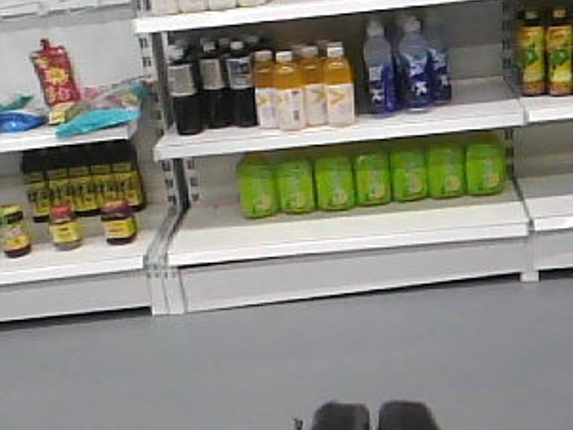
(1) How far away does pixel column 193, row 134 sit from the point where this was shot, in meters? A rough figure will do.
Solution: 2.40 m
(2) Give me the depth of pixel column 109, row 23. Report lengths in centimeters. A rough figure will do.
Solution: 257 cm
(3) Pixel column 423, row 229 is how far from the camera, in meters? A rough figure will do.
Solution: 2.28 m
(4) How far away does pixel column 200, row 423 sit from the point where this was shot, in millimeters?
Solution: 1896 mm
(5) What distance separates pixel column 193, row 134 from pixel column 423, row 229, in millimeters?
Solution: 627 mm
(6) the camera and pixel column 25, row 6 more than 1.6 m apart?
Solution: Yes
